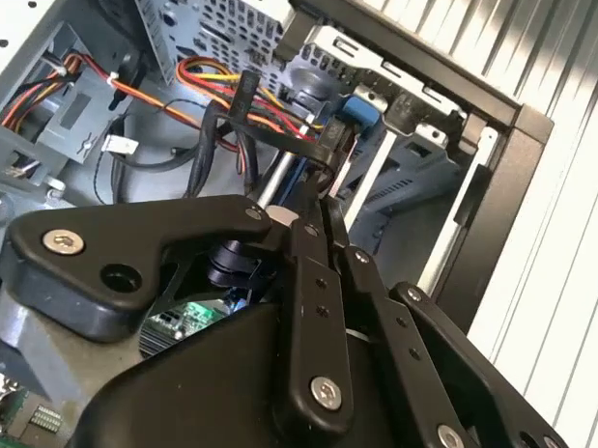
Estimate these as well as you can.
Prompt: How far is point x=7, y=15 from where the picture was taken?
Response: In this image, the depth of point x=7, y=15 is roughly 15.5 cm.

Prompt: Estimate depth: point x=457, y=155.
Response: By my estimate, point x=457, y=155 is 18.3 cm from the camera.

Prompt: Can you measure point x=292, y=84 to point x=556, y=284?
Response: A string stretched from point x=292, y=84 to point x=556, y=284 would measure 32.6 cm.

Prompt: Is point x=556, y=284 further back in the scene than point x=292, y=84? Reply YES or NO.
Response: YES

Prompt: Check which of point x=195, y=320 and point x=275, y=253 is farther from the camera.
Response: Of point x=195, y=320 and point x=275, y=253, the more distant from the viewpoint is point x=195, y=320.

Prompt: need distance point x=275, y=253 to point x=339, y=90
Response: The actual distance between point x=275, y=253 and point x=339, y=90 is close to 12.8 cm.

